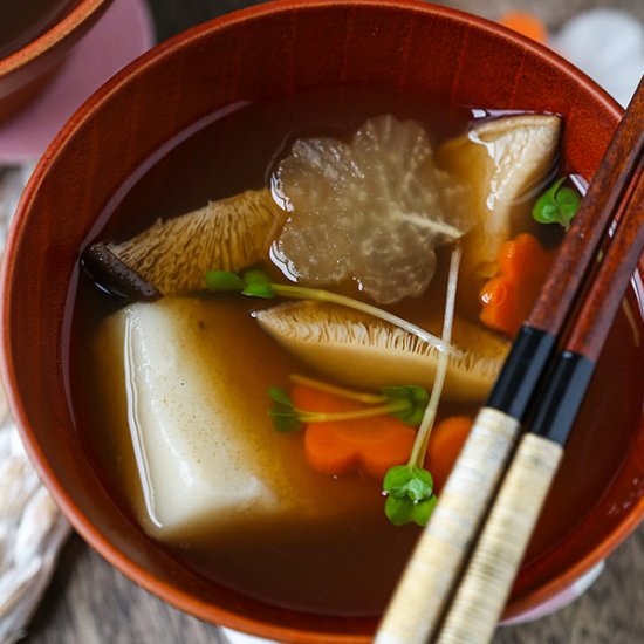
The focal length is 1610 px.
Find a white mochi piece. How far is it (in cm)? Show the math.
Position in the image: (184, 424)
Opposite edges: (135, 305), (221, 520)
Apparent span = √((221 − 135)² + (520 − 305)²) = 232 px
Physical span ≈ 4.3 cm
Distance = focal length × physical span / apparent span = 1610 × 4.3 / 232 = 29.8 cm
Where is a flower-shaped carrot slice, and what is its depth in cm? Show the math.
Position in the image: (351, 437)
Opposite edges: (293, 401), (408, 458)
Apparent span = √((408 − 293)² + (458 − 401)²) = 128 px
Physical span ≈ 2.4 cm
Distance = focal length × physical span / apparent span = 1610 × 2.4 / 128 = 30.2 cm
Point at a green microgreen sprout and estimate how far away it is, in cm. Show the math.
Position in the image: (413, 474)
Opposite edges: (402, 523), (460, 249)
Apparent span = √((460 − 402)² + (523 − 249)²) = 280 px
Physical span ≈ 5.1 cm
Distance = focal length × physical span / apparent span = 1610 × 5.1 / 280 = 29.3 cm
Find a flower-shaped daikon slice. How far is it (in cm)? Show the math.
Position in the image: (368, 209)
Opposite edges: (283, 209), (464, 209)
Apparent span = 464 − 283 = 181 px
Physical span ≈ 3.5 cm
Distance = focal length × physical span / apparent span = 1610 × 3.5 / 181 = 31.1 cm
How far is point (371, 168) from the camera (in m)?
0.314
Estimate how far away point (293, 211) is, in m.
0.314
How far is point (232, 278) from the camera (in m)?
0.308
